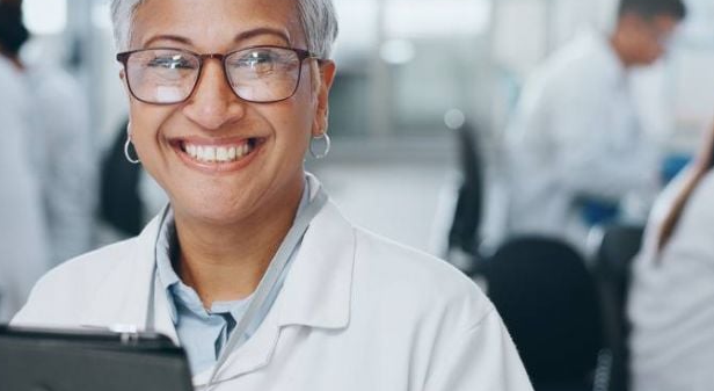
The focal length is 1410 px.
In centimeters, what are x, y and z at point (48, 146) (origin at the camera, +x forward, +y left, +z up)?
(440, 97, 15)

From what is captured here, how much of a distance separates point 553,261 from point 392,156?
21.6ft

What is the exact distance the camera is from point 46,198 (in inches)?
175

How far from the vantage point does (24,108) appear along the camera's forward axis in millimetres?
3839

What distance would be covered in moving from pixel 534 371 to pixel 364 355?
1.84 metres

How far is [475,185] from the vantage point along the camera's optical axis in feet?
13.4

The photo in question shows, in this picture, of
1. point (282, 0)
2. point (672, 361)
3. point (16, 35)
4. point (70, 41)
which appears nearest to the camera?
point (282, 0)

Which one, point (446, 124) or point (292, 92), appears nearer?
point (292, 92)

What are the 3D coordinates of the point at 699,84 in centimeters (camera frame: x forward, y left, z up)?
(737, -175, 57)

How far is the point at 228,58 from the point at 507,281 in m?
1.79

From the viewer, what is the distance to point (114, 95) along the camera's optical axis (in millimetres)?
7721

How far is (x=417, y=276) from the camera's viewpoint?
1166 mm

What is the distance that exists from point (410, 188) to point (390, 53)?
1.31m

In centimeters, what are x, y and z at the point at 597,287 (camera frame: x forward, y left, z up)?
(272, -46, -17)

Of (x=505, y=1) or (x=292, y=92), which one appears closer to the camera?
(x=292, y=92)

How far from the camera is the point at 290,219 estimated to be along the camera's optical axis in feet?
4.11

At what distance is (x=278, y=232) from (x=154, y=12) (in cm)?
23

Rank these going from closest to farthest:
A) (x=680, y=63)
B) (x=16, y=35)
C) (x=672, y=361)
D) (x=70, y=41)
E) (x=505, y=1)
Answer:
1. (x=672, y=361)
2. (x=16, y=35)
3. (x=70, y=41)
4. (x=680, y=63)
5. (x=505, y=1)

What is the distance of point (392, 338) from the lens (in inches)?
44.9

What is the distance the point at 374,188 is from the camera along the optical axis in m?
8.51

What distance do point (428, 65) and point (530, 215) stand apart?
518 centimetres

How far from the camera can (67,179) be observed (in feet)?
14.5

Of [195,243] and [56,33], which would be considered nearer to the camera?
[195,243]
